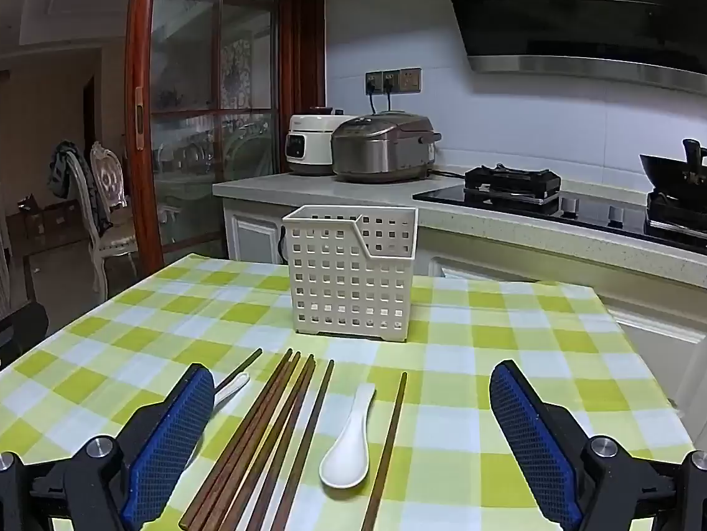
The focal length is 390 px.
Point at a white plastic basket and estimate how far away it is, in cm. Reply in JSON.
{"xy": [351, 258], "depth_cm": 43.2}
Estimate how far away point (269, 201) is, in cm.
109.6
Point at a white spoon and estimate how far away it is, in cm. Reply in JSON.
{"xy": [344, 466], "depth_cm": 26.1}
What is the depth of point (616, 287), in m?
0.555
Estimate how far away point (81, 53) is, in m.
3.645
